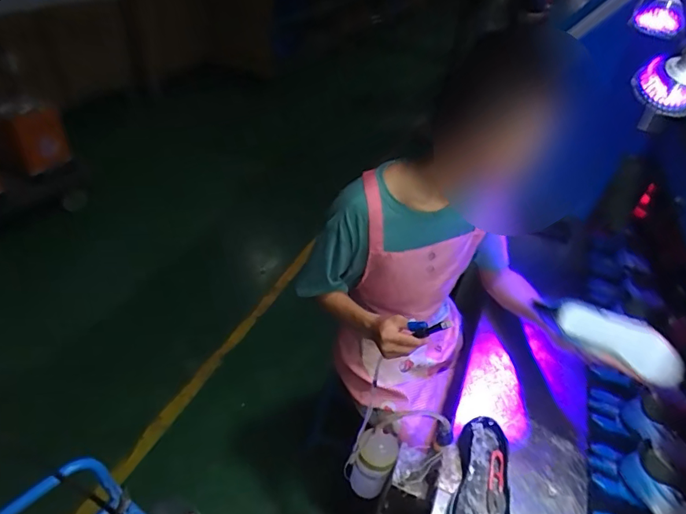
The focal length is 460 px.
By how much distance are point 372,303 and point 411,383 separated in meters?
0.219

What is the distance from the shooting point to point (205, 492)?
1.511 meters

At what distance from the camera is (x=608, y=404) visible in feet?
3.307

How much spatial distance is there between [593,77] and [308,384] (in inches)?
52.81

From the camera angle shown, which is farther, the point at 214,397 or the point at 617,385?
the point at 214,397

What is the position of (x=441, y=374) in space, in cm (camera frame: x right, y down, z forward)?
(25.1, 30.6, 117.9)

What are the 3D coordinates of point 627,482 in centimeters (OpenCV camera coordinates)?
(53.1, 42.4, 86.4)

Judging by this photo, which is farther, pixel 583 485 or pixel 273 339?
pixel 273 339

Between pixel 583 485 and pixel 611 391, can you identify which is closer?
pixel 583 485

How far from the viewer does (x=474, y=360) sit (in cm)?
103.2

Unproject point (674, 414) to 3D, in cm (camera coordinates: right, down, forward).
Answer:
(65.6, 31.4, 92.0)

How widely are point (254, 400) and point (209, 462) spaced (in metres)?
0.253

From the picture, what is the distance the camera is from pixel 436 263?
98.6 cm

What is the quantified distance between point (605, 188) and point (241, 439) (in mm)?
1503

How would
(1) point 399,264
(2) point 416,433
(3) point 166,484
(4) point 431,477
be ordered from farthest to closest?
(3) point 166,484, (2) point 416,433, (1) point 399,264, (4) point 431,477

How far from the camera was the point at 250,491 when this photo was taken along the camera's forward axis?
4.946 ft

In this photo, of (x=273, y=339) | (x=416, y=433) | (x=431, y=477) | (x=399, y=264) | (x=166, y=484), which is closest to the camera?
(x=431, y=477)

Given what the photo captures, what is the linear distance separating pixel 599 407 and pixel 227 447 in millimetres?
1160

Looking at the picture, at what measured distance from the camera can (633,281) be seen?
4.342ft

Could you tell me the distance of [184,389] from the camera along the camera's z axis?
1.715 m

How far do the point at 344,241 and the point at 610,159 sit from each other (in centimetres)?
106.4

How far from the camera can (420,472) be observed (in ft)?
2.717

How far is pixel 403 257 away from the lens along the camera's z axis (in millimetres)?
955
